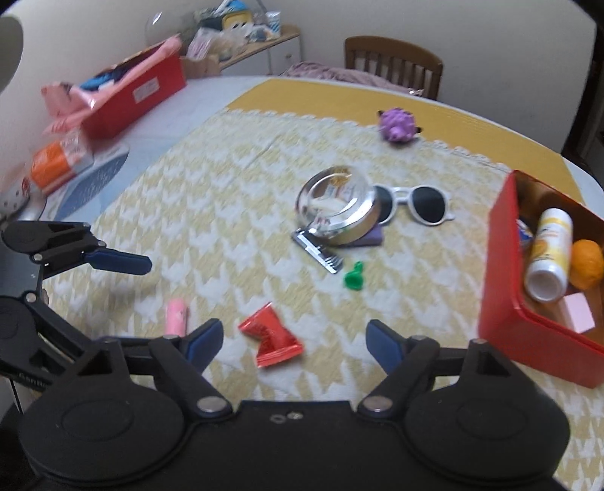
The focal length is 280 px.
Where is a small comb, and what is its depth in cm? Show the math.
Location: (319, 251)
Edge pixels: (294, 231), (340, 270)
Size in pixels = sqrt((340 - 294)^2 + (270 - 231)^2) = 60 px
Actual size ≈ 5.6 cm
Distance = focal length * actual size / size in pixels = 280 * 5.6 / 60 = 26.1 cm
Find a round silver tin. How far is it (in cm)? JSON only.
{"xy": [336, 210], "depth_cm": 23.9}
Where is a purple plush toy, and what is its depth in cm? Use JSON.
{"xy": [396, 125], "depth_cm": 32.9}
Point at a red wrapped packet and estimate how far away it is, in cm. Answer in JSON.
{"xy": [270, 336], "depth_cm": 18.9}
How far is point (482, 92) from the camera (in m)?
0.822
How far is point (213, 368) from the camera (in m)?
0.198
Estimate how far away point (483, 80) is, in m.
0.781
